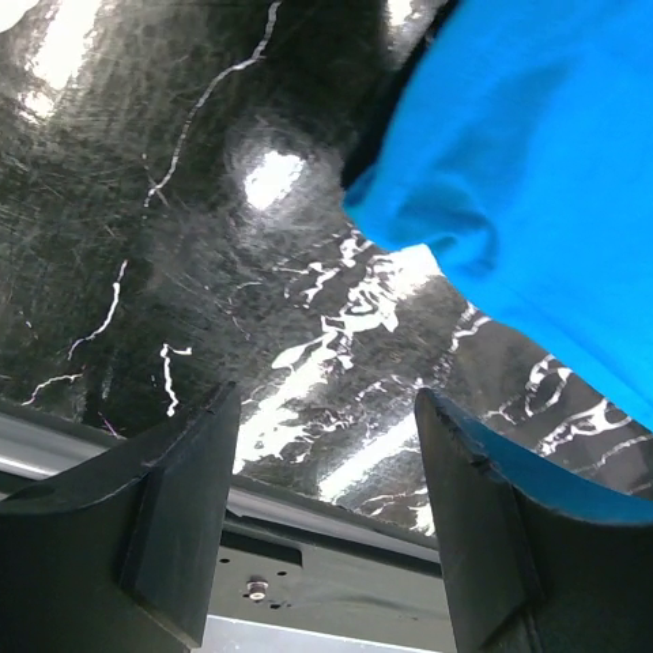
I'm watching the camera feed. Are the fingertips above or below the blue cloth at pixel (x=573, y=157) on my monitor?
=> below
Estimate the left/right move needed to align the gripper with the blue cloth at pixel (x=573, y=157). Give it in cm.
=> right by 6.8
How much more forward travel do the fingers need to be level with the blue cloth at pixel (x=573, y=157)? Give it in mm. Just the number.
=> 51
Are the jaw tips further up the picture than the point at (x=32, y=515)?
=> yes
